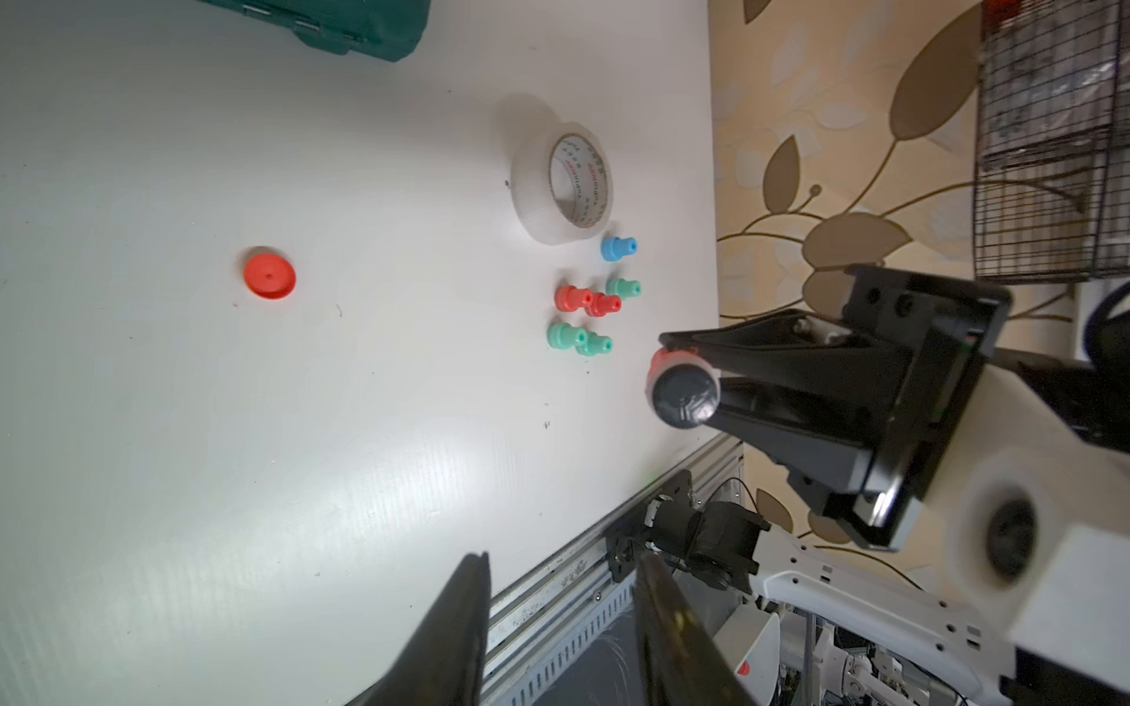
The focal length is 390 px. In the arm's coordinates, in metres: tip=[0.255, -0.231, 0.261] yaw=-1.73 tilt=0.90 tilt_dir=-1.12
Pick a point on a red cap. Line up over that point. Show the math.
Red cap: at (268, 273)
Where the gripper would land: (303, 432)
Offset right in the picture ≈ -0.020 m
Offset up in the picture ≈ 0.097 m
Picture right, in the arm's axes = (cos(yaw), sin(yaw)) = (cos(-1.73), sin(-1.73)) = (-0.159, -0.987)
Picture up, in the arm's axes = (-sin(yaw), cos(yaw)) = (0.987, -0.159)
Move = offset right × picture right + offset up × picture up = -0.020 × (-0.159, -0.987) + 0.097 × (0.987, -0.159) = (0.099, 0.004) m
New position = tip + move = (0.255, -0.231) + (0.099, 0.004) = (0.354, -0.227) m
Length of the move = √(0.099² + 0.004²) = 0.099 m
Already lined up (within 0.02 m)? 0.099 ≥ 0.02, so no
